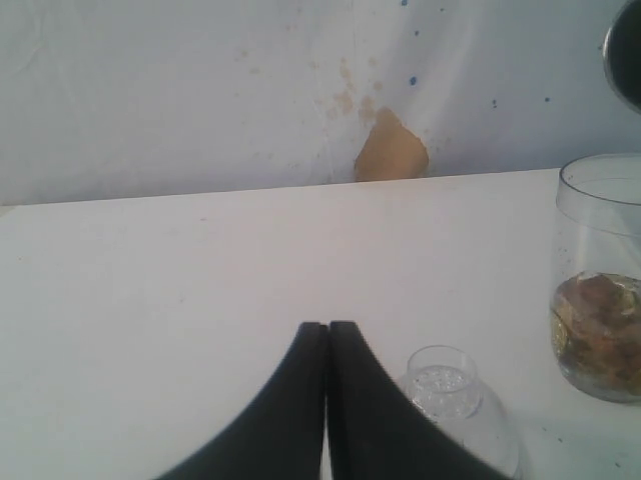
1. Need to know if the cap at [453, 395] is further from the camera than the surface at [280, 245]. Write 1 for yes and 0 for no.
0
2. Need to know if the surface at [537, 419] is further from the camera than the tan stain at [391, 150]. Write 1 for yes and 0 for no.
0
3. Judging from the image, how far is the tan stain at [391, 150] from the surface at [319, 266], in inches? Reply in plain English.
The real-world distance between the tan stain at [391, 150] and the surface at [319, 266] is approximately 9.9 in.
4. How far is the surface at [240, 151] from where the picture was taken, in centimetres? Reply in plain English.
The camera sees the surface at [240, 151] at a depth of 70.7 cm.
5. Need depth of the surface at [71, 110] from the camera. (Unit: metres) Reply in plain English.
The distance from the camera to the surface at [71, 110] is 0.686 m.
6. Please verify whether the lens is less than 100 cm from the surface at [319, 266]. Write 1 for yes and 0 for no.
1
